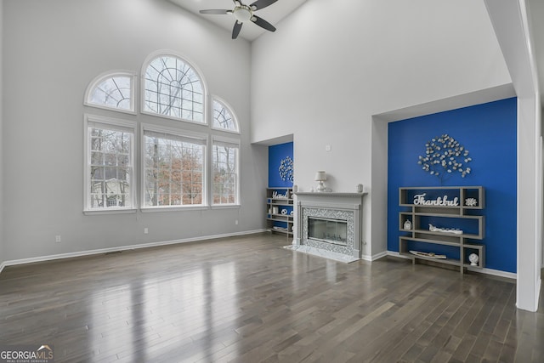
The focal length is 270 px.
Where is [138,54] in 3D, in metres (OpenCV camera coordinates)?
(-2.91, -2.75, 5.82)

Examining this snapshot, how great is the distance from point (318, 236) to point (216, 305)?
11.1ft

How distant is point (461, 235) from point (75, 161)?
678 cm

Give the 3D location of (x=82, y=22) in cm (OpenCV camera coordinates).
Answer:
(-363, -305, 514)

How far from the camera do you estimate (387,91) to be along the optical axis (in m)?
4.73

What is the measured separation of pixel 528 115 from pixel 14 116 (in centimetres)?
723

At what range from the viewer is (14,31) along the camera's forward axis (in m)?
4.50

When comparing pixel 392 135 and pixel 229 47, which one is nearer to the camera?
pixel 392 135

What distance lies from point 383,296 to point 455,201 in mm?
2177

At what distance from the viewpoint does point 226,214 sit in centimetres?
718

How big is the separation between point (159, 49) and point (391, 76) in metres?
5.02

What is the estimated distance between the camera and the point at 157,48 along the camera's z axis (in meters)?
6.11

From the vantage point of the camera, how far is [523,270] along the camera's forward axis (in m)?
2.87

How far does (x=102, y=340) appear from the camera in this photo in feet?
7.42

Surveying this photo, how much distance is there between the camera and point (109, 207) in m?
5.43

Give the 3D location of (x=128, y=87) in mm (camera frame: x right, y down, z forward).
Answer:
(-3082, -2030, 5766)

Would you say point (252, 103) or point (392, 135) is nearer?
point (392, 135)

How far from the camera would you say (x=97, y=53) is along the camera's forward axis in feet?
17.4

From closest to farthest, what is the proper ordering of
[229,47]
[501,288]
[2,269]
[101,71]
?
1. [501,288]
2. [2,269]
3. [101,71]
4. [229,47]

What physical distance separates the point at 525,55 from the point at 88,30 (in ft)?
21.8

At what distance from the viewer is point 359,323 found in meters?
2.56

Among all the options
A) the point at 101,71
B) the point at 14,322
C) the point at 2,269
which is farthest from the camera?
the point at 101,71

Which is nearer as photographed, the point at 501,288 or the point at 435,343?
the point at 435,343
